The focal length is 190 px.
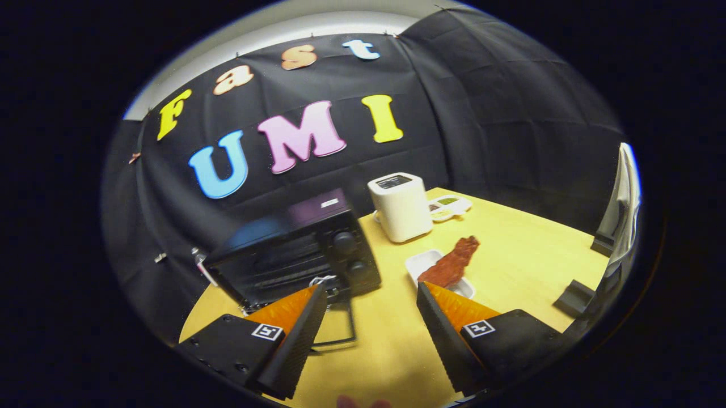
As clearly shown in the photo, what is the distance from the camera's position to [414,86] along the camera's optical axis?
0.86 meters

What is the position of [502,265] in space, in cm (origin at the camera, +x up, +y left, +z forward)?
(-11.5, -24.9, 26.8)

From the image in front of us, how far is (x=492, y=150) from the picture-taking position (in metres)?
0.76

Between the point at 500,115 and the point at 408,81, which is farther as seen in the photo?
the point at 408,81

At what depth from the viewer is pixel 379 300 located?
30.7cm

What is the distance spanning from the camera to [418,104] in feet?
2.92

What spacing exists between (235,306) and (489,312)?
0.60m

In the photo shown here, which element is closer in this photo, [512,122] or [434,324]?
[434,324]

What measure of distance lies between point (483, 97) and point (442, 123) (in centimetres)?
33.6

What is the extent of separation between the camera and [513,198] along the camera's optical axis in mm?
745

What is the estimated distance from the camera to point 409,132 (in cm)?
91.0

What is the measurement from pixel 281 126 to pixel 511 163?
1.12 m

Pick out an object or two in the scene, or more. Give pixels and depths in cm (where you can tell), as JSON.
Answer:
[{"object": "yellow table", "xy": [521, 255], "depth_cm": 26.4}, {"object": "white pop-up toaster", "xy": [400, 207], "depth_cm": 44.6}, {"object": "black toaster oven", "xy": [295, 255]}, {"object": "small white tray", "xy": [421, 262], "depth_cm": 33.3}]

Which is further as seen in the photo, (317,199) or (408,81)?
(408,81)

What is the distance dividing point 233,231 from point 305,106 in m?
0.77

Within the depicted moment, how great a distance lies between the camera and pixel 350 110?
31.07 inches

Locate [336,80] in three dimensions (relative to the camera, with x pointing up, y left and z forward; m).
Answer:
(0.789, 0.174, 0.720)

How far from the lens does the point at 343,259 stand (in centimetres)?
30.0
